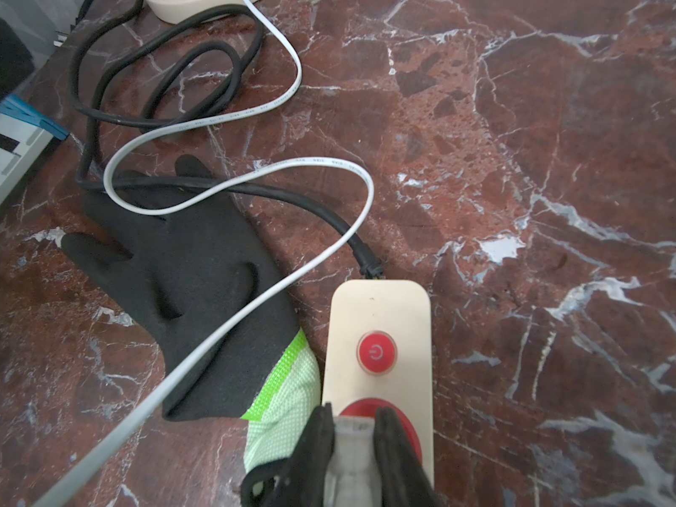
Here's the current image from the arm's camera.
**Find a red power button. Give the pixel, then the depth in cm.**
(376, 352), 12 cm

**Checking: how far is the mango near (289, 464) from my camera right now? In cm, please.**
I can't find the mango in this picture.

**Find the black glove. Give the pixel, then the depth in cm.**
(183, 263), 19 cm

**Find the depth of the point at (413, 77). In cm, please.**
Close to 21 cm.

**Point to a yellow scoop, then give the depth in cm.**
I can't see the yellow scoop here.

